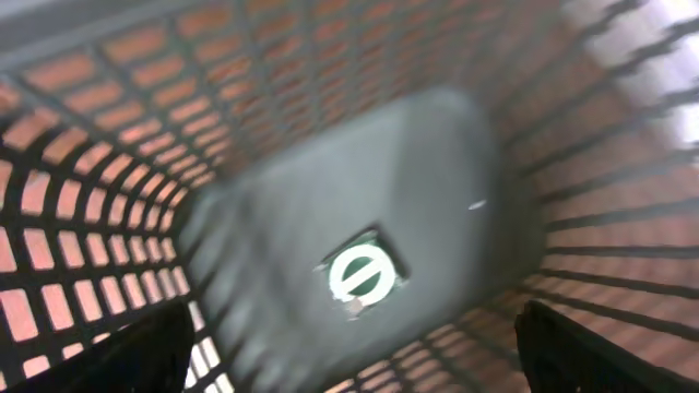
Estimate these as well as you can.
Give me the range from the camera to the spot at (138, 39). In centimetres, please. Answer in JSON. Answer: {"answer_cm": 17.7}
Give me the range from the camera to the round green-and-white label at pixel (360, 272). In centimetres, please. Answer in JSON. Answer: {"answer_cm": 34.2}
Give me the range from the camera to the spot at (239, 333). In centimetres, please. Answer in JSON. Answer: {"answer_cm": 34.8}
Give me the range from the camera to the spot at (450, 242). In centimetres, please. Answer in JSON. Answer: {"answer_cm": 37.7}
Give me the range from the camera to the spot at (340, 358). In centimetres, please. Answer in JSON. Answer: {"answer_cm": 35.0}
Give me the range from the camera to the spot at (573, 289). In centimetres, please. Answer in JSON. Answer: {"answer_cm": 30.4}
